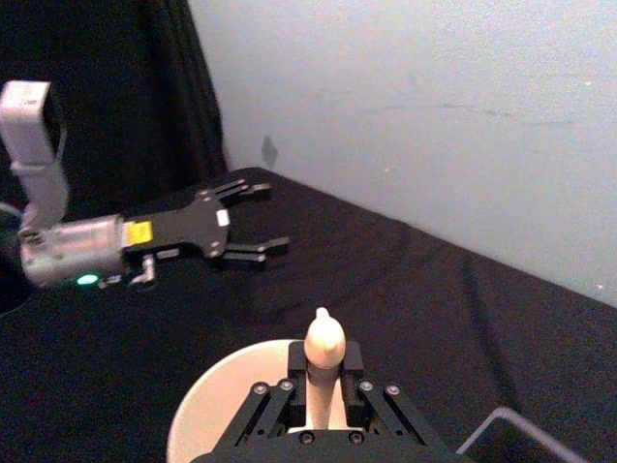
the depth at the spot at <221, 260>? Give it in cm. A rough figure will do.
34
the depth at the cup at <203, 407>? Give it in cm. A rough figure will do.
27
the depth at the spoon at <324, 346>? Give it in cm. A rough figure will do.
14
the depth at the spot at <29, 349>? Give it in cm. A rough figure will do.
43
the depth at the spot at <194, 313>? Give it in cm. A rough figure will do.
46
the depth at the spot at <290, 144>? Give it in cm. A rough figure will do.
75
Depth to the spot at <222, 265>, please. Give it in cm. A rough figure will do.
35
